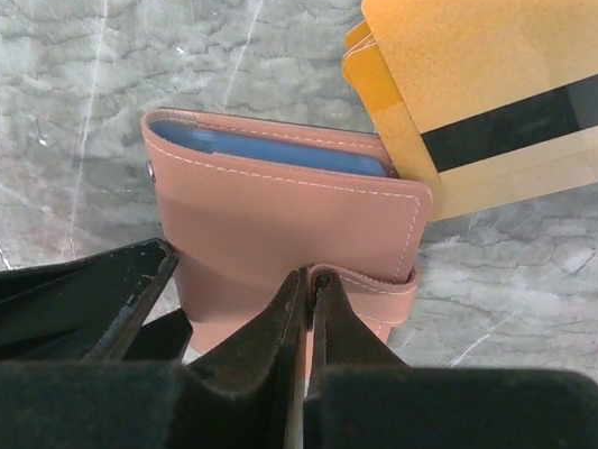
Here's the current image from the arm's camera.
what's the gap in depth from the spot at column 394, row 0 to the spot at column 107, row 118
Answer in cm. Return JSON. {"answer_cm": 4.8}
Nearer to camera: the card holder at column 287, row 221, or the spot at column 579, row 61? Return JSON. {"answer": "spot at column 579, row 61"}
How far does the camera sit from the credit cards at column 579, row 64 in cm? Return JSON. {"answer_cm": 9.8}
